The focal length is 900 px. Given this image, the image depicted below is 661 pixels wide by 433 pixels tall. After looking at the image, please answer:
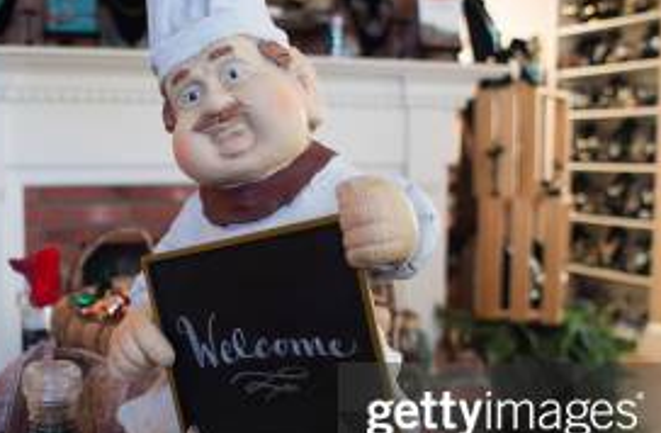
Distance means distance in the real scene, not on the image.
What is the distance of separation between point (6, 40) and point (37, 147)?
34 cm

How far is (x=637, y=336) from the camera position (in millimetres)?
5010

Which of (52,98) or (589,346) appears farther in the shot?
(589,346)

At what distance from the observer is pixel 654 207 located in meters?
4.96

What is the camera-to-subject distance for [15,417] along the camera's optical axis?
3.53 ft

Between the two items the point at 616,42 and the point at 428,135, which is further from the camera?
the point at 616,42

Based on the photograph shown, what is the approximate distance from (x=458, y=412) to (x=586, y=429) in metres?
0.18

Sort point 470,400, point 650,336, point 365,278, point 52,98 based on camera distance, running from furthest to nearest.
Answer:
point 650,336 → point 52,98 → point 470,400 → point 365,278

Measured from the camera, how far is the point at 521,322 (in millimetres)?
3819

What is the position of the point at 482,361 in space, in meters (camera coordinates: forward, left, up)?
(3.48, -0.56, -0.55)

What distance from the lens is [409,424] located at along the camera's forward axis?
0.87 metres

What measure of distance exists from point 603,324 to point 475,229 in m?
0.72

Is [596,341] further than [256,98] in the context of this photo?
Yes

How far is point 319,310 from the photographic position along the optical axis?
823 millimetres

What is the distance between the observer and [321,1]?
2849 millimetres

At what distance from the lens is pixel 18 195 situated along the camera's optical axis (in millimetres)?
2564

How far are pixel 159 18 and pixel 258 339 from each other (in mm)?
369

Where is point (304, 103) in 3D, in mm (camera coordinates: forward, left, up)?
(933, 28, 114)

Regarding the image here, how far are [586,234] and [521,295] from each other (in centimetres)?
197

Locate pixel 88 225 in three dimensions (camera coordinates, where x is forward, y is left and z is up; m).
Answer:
(2.69, 0.74, -0.03)

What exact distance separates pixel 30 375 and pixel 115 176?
5.68 ft

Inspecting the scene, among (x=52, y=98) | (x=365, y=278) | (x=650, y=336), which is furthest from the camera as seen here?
(x=650, y=336)
